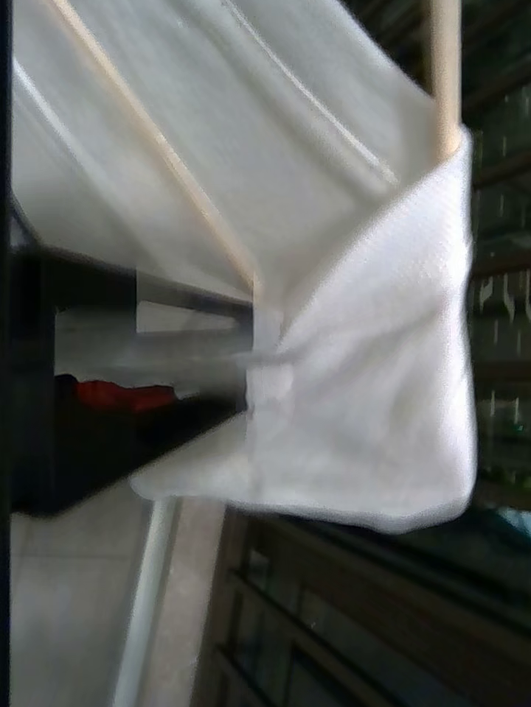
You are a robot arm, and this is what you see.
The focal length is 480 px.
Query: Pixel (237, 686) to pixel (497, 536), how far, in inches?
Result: 22.0
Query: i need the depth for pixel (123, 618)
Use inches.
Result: 44.5
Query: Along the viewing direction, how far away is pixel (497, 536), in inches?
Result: 20.9
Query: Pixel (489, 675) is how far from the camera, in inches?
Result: 19.7
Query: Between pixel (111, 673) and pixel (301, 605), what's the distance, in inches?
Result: 23.5
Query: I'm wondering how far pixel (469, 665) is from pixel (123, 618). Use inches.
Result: 33.8
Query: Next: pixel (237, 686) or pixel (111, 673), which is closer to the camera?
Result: pixel (237, 686)
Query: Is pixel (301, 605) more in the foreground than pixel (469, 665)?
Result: No.
